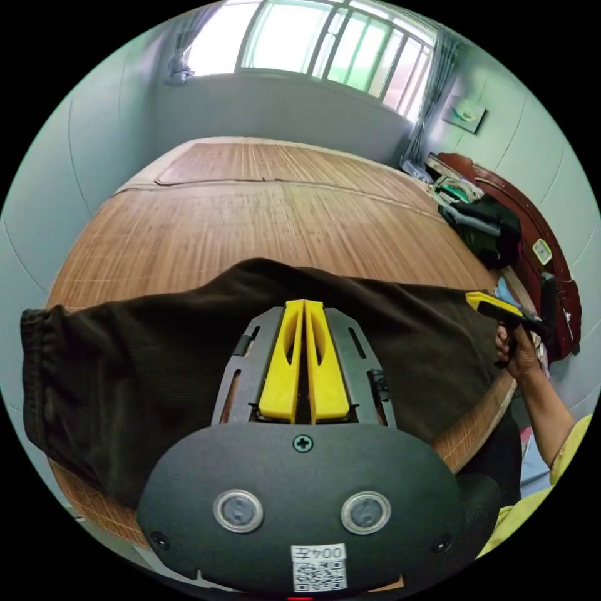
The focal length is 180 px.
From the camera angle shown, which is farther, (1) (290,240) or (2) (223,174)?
(2) (223,174)

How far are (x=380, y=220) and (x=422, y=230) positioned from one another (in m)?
0.231

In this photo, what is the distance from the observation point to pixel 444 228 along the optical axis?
2.206 ft

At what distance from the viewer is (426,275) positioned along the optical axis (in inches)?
15.29

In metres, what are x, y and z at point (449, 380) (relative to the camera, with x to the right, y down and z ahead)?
(0.250, 0.126, 0.220)

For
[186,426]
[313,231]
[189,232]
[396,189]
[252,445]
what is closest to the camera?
[252,445]

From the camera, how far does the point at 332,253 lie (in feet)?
1.104

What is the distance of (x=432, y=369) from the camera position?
230 mm

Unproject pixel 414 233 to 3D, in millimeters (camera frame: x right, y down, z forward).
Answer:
(385, -250, 503)

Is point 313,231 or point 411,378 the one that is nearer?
point 411,378

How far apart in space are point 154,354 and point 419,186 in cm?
186.8

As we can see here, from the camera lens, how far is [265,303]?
0.216 m

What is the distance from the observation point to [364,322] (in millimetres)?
245

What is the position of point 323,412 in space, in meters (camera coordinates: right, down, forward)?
(0.008, 0.041, 0.061)

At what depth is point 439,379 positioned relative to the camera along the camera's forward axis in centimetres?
22.1

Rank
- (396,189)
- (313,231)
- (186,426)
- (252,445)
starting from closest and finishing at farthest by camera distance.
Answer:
(252,445) → (186,426) → (313,231) → (396,189)

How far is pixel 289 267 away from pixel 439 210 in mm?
1201

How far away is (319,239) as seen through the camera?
350 mm

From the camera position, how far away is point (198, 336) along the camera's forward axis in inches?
7.04

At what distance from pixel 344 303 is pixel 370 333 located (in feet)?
0.191

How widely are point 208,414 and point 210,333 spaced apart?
89 mm
